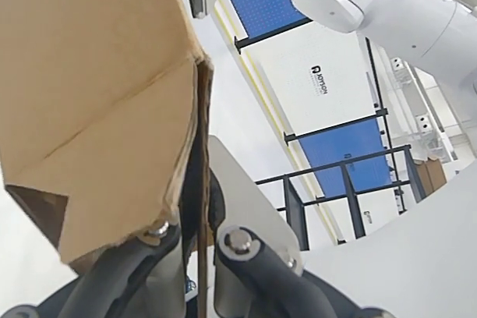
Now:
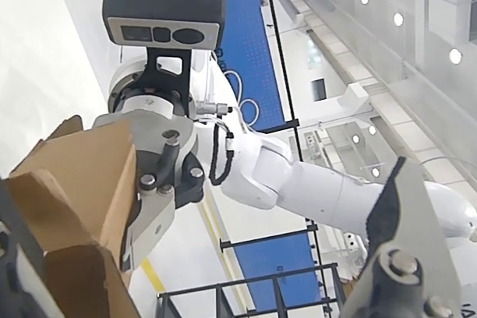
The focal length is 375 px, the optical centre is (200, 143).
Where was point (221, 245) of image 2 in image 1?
[286, 138]
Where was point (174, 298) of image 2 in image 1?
hidden
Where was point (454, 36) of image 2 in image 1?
out of view
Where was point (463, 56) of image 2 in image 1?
out of view
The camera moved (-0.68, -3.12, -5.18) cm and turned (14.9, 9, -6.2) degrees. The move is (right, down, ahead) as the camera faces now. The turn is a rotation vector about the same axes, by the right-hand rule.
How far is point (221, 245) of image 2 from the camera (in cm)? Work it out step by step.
In image 1: (286, 138)
Lens distortion: small
Without the rotation = (286, 138) rotated by (-14.9, -9, 6.2) degrees = (222, 243)
Shift in y = 243 - 245 = -2 px, too small to triangulate
Depth: about 387.6 cm
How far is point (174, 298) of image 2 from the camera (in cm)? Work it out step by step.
In image 1: hidden, so can't triangulate
Depth: about 243.6 cm
